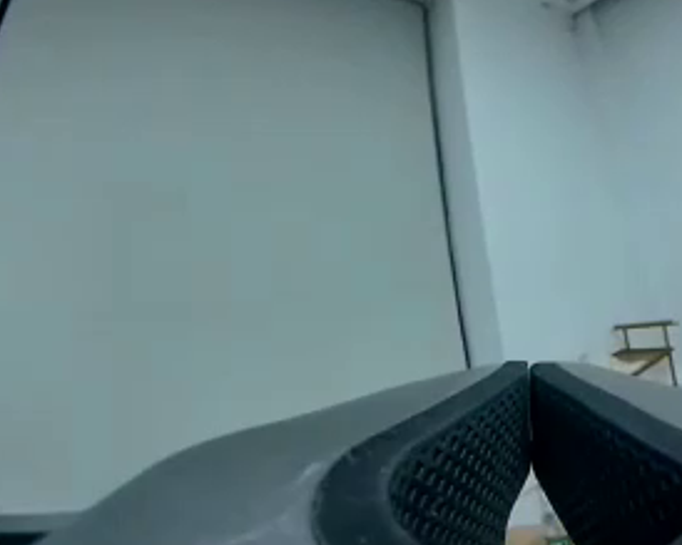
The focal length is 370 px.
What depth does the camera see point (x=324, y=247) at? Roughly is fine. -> Around 141 cm.
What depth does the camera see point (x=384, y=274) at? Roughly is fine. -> Around 147 cm.
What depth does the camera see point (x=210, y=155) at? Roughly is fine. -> Around 130 cm.
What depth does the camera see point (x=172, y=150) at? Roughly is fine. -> Around 127 cm.
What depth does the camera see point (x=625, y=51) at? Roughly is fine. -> Around 144 cm.
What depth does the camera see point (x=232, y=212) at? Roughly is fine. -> Around 132 cm.
